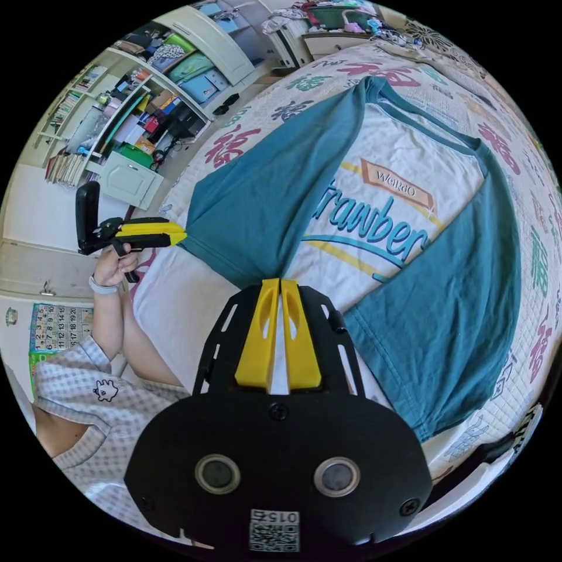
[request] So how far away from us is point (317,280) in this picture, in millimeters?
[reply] approximately 155 millimeters
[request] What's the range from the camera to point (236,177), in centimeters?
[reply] approximately 19.7 centimeters
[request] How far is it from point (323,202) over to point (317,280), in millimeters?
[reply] approximately 79 millimeters
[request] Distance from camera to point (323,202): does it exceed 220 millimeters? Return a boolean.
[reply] false
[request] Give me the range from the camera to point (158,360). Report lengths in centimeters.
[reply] approximately 33.8 centimeters
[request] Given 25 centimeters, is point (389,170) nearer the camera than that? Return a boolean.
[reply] true
